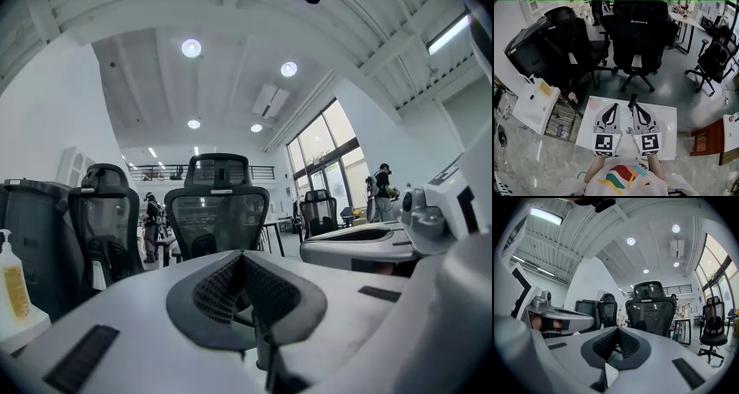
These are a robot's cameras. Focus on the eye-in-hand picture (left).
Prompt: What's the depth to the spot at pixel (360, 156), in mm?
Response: ~3066 mm

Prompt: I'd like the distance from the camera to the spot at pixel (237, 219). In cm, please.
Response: ~65.5 cm

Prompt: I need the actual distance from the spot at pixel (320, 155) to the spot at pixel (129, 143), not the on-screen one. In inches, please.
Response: ~313.2 in

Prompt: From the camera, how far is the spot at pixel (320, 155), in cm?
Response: ~441.0 cm

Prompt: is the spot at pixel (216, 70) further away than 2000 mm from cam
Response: yes

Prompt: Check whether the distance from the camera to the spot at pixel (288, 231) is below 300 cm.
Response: no

